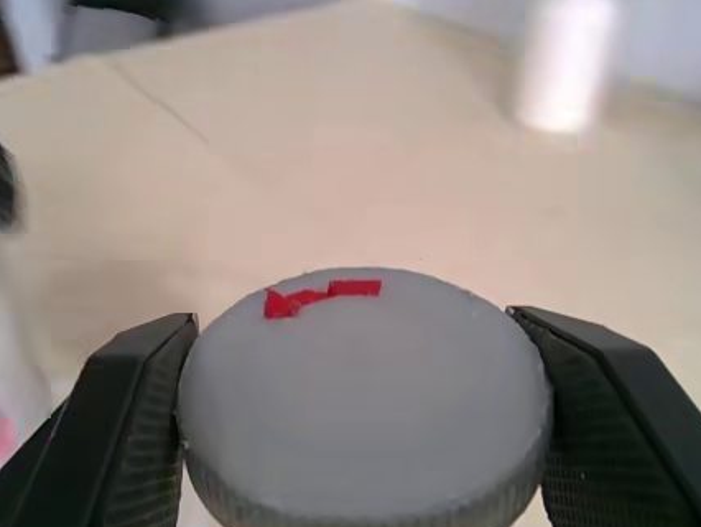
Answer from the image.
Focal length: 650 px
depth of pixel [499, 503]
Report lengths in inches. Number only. 2.9
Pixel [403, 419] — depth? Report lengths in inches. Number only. 3.1
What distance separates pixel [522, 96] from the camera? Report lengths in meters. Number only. 0.617
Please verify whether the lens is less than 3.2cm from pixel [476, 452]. nope
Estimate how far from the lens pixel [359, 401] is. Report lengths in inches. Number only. 3.2
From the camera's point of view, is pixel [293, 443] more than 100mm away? nope
